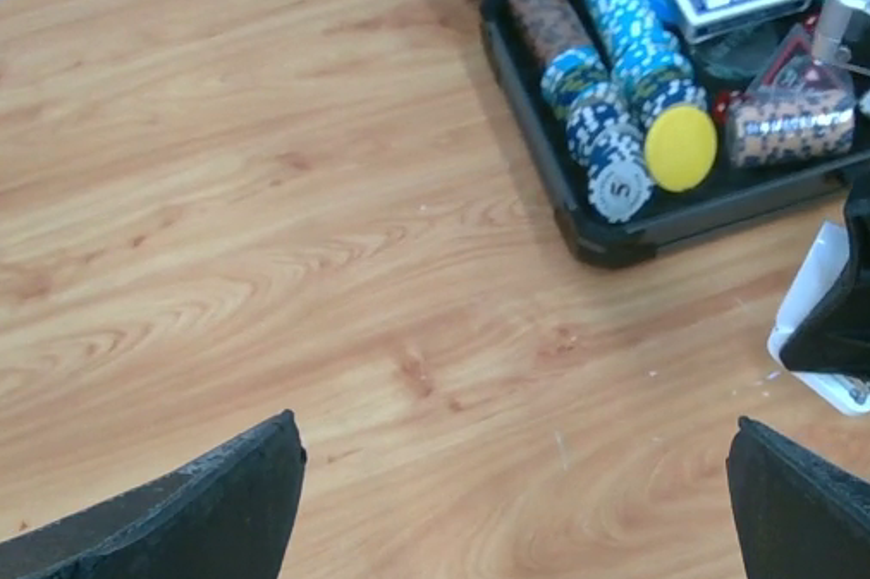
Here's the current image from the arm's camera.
(1) My fingers vs the yellow chip @ x=683, y=129: how far apart, left to right in centimeters? Format: JSON Count right as positive.
Solution: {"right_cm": 9.6}
(2) What's the z-distance of the yellow chip @ x=683, y=129 from the camera in centimeters? Format: JSON
Solution: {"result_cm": 44.2}
